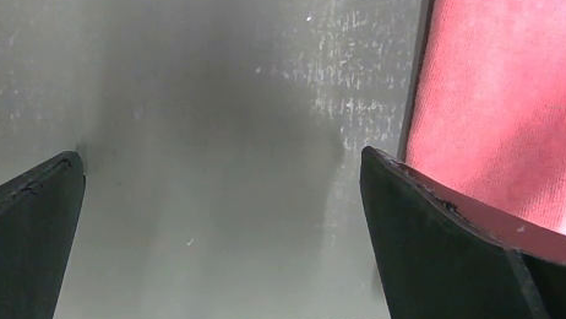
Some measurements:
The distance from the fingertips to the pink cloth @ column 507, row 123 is 3.7 in.
